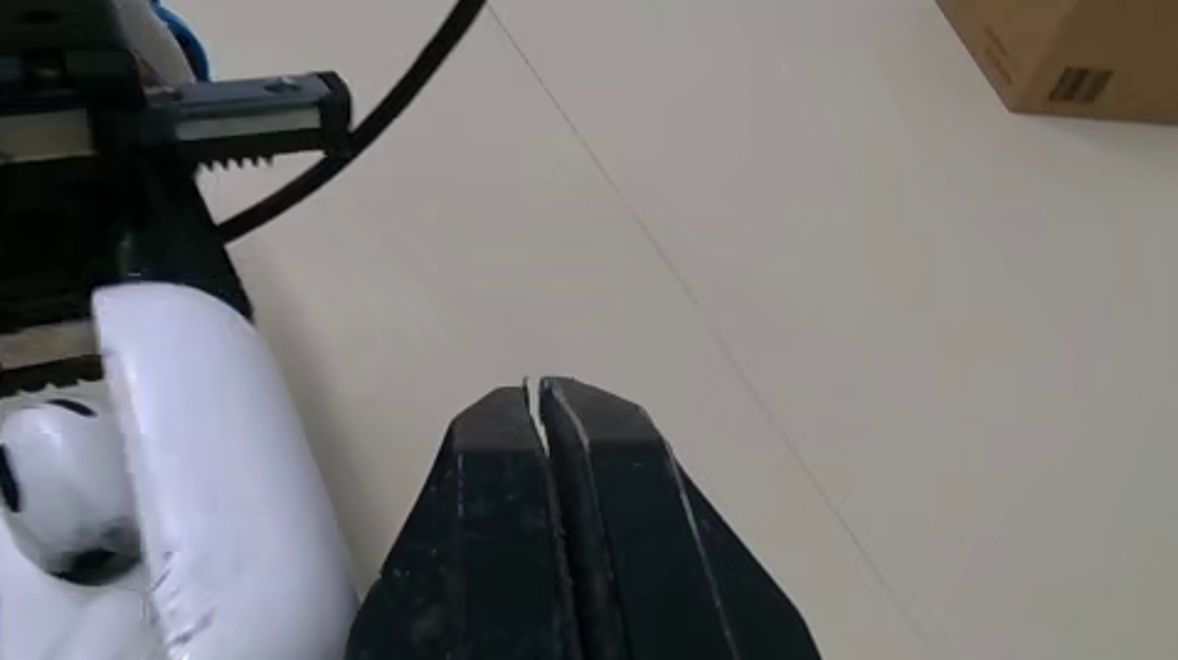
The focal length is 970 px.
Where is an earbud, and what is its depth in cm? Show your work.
Position in the image: (57, 461)
Edges: (6, 510), (127, 477)
Apparent size = sqrt((127 - 6)**2 + (510 - 477)**2) = 125 px
Physical size ~ 1.0 cm
Distance = focal length * physical size / apparent size = 970 * 1.0 / 125 = 7.8 cm
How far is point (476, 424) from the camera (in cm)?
8.7
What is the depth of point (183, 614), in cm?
6.9
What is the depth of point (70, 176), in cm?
14.7
